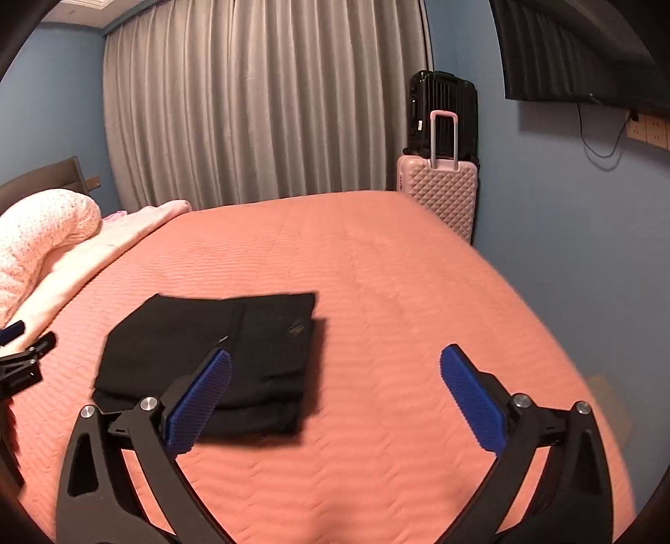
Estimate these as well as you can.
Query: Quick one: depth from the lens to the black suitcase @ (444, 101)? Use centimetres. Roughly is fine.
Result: 103
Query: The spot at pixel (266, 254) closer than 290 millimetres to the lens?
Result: nope
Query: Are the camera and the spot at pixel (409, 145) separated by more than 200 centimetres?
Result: nope
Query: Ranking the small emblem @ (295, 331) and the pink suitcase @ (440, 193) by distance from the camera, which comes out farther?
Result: pink suitcase
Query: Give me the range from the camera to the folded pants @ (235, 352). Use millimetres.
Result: 284
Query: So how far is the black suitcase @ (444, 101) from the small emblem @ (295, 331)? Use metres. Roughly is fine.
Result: 1.35
